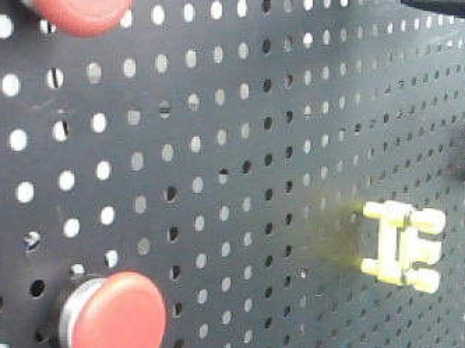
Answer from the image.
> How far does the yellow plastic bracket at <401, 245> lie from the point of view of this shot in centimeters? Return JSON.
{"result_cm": 35}
